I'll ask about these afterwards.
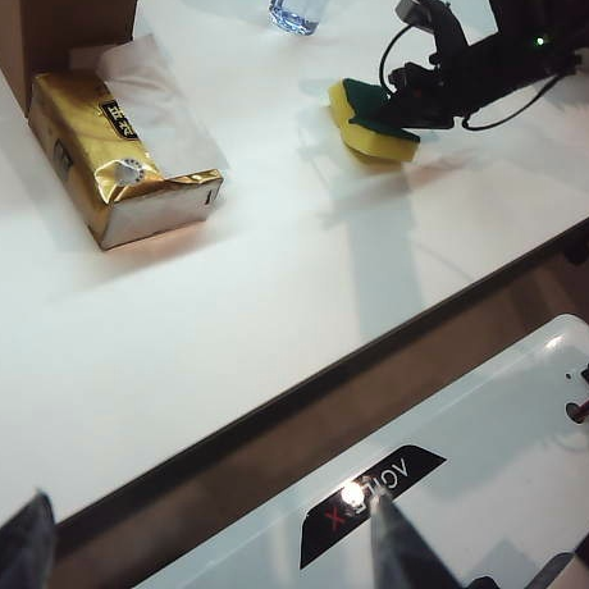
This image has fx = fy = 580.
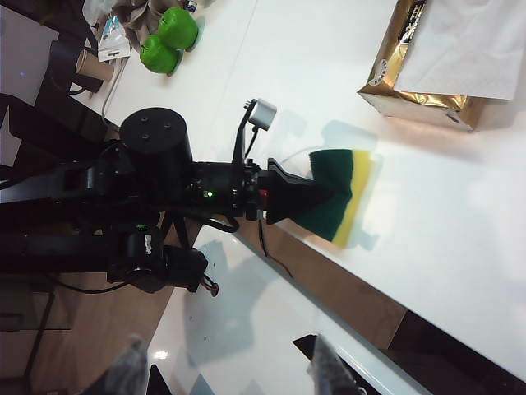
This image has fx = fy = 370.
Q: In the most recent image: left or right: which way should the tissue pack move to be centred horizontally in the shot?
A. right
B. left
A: B. left
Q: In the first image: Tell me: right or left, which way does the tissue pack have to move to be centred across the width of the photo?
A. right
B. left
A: A. right
